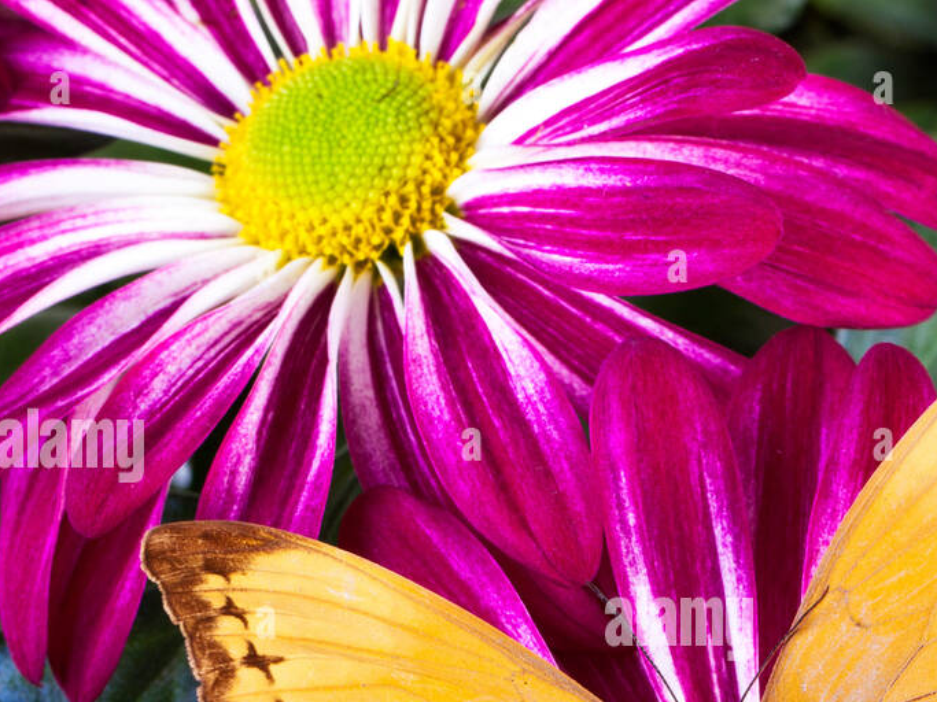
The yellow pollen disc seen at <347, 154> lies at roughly 22.0cm from the camera.
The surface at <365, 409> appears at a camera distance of 21.1cm.
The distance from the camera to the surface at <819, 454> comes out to 21.0cm.
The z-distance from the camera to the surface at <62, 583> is 20.7cm.
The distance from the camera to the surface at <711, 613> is 21.3cm.
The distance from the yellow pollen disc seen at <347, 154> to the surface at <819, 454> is 4.7cm.
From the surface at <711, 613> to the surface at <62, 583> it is 5.1cm.
